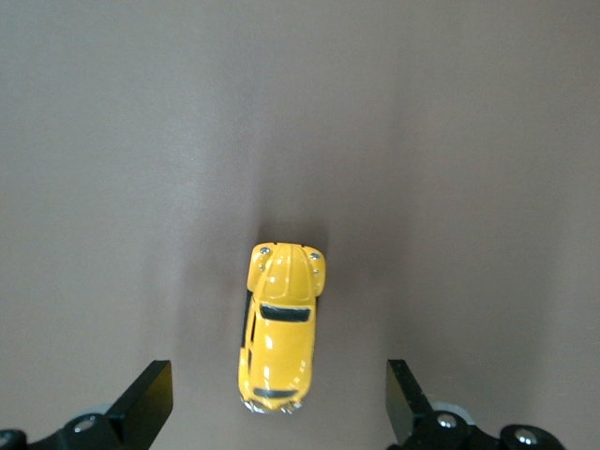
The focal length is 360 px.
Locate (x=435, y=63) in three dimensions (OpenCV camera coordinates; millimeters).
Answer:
(88, -110, 239)

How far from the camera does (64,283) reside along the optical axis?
0.728 ft

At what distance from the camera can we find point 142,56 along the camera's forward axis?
0.22m

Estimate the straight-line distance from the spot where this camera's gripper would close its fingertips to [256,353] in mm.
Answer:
54

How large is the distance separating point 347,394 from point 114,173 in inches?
8.28

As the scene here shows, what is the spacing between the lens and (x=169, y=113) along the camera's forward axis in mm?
221

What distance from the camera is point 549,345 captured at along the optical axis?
268 millimetres

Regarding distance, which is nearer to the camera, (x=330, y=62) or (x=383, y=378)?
(x=330, y=62)

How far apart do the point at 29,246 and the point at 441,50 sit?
28.8 cm

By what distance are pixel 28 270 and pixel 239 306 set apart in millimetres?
129

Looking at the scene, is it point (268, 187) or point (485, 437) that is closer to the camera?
point (485, 437)

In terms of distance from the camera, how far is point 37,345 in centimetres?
22.3

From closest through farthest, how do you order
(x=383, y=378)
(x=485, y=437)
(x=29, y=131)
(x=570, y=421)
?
1. (x=485, y=437)
2. (x=29, y=131)
3. (x=383, y=378)
4. (x=570, y=421)

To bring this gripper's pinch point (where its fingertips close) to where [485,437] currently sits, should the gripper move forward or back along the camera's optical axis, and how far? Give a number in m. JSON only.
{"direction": "back", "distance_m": 0.060}

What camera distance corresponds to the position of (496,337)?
26.2 centimetres

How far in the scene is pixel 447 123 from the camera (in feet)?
0.80

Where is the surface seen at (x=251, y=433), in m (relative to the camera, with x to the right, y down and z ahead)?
(-0.035, 0.139, 0.246)

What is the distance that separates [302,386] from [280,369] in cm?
2.0

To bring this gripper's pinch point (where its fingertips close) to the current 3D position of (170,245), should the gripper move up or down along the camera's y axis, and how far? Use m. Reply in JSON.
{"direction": "up", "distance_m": 0.052}

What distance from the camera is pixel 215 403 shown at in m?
0.24

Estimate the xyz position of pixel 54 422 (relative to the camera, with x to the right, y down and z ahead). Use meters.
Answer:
(-0.157, 0.123, 0.229)

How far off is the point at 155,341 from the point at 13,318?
3.33 inches

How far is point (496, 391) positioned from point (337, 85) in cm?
24.6

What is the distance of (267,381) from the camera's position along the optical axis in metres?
0.21

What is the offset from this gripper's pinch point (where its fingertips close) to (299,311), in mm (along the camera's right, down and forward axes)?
(8, -13, 50)

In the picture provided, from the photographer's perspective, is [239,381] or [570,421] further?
[570,421]

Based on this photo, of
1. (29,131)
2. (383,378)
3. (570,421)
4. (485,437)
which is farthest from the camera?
(570,421)
